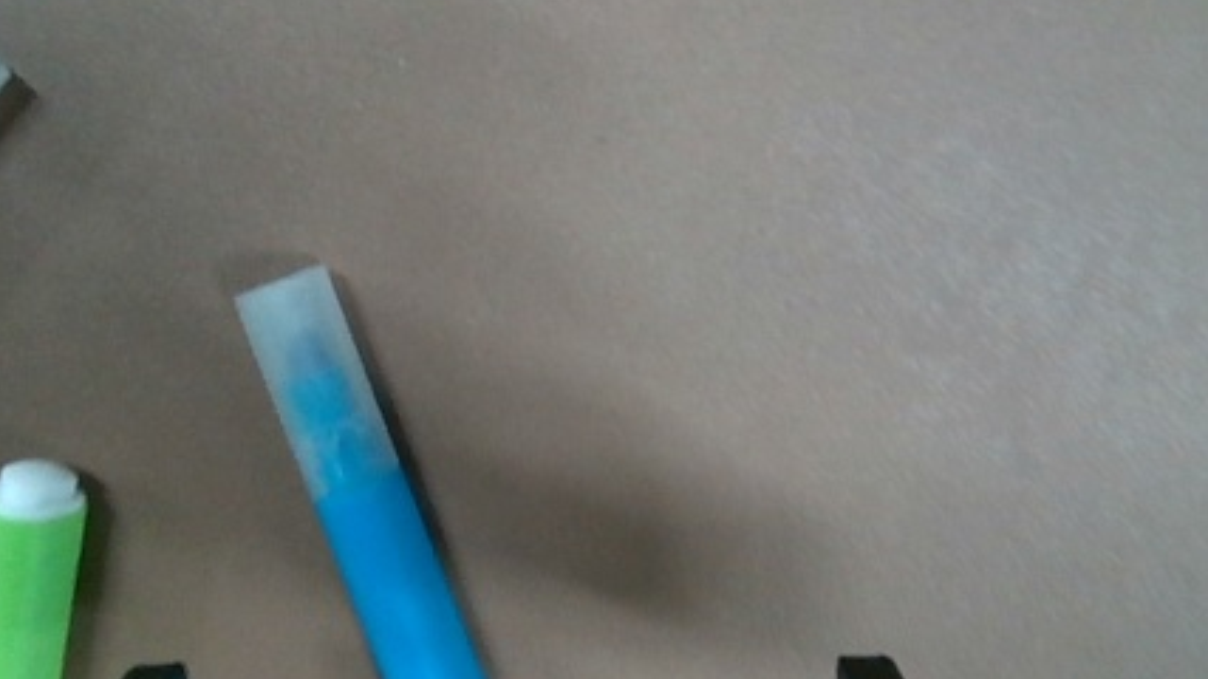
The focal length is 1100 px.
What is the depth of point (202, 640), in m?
0.18
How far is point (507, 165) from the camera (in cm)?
17.4
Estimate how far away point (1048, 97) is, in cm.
17.2
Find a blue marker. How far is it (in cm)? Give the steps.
Position in the image: (405, 606)
Edges: (369, 641), (458, 607)
Size in the image = sqrt((458 - 369)**2 + (641 - 607)**2) = 95 px
Physical size ~ 1.5 cm
Depth = focal length * physical size / size in the image = 1100 * 1.5 / 95 = 17.4 cm
